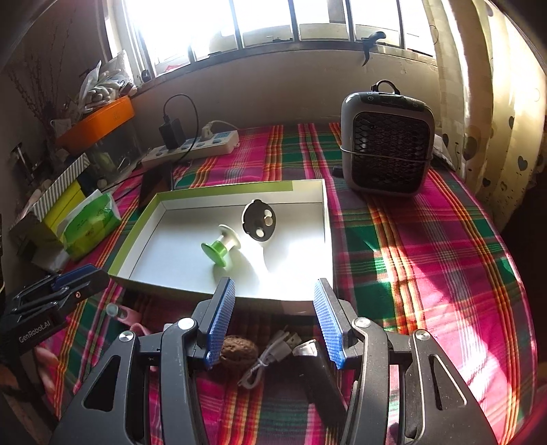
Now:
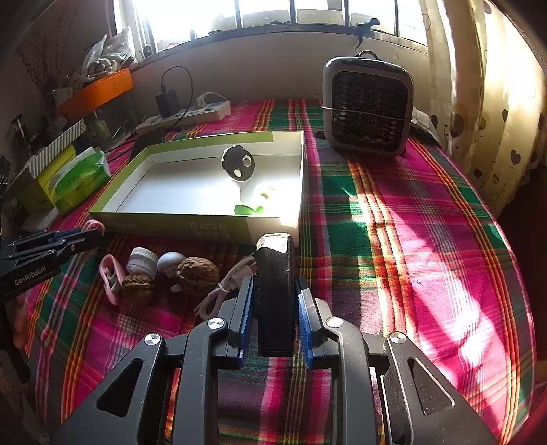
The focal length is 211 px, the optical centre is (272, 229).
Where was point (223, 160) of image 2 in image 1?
[243, 220]
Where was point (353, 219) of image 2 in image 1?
[378, 279]
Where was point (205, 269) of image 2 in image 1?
[246, 351]
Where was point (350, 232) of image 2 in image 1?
[375, 295]
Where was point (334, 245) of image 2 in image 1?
[362, 310]
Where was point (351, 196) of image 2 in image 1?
[375, 251]
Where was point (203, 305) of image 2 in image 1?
[246, 379]
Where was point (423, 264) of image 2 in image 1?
[440, 318]
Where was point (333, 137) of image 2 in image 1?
[353, 181]
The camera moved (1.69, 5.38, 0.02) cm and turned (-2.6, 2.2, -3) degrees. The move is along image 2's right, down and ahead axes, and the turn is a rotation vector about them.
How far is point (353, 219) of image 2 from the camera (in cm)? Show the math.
Match in image 1: (378, 279)
Lens distortion: too large to triangulate
Estimated depth ~ 18.5 cm
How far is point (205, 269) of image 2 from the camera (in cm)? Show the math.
Match in image 1: (246, 351)
Lens distortion: too large to triangulate
Estimated depth ~ 13.8 cm
